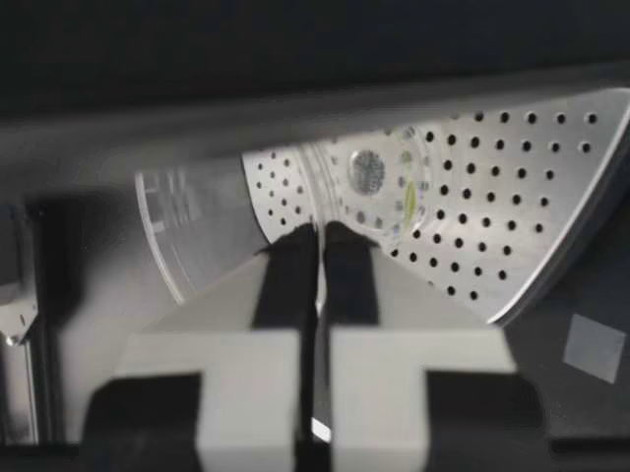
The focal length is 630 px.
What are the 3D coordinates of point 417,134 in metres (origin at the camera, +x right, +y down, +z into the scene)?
(0.039, -0.040, 0.229)

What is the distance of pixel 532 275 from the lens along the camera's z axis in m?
0.21

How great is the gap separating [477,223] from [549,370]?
0.07 meters

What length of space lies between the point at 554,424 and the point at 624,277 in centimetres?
6.4

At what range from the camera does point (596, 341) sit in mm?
220

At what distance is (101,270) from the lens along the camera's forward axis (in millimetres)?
493

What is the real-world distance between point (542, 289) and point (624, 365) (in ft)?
0.13

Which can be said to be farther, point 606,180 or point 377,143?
point 377,143

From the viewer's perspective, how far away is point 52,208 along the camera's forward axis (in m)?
0.54

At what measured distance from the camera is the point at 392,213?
243 mm

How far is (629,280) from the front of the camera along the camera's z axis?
209 millimetres

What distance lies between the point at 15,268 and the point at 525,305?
474 mm

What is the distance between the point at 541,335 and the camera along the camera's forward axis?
23.5 centimetres

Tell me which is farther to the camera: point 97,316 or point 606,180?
point 97,316

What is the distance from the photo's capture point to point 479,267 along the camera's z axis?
0.730 ft

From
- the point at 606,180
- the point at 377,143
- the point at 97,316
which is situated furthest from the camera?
the point at 97,316

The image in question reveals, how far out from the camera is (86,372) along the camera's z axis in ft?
1.80

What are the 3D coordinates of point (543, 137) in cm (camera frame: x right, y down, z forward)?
(7.2, -3.4, 19.4)

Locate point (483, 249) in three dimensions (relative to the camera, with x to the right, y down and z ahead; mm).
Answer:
(60, 2, 220)

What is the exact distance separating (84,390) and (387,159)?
0.42 m

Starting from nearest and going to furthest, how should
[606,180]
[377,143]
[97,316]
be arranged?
[606,180] < [377,143] < [97,316]
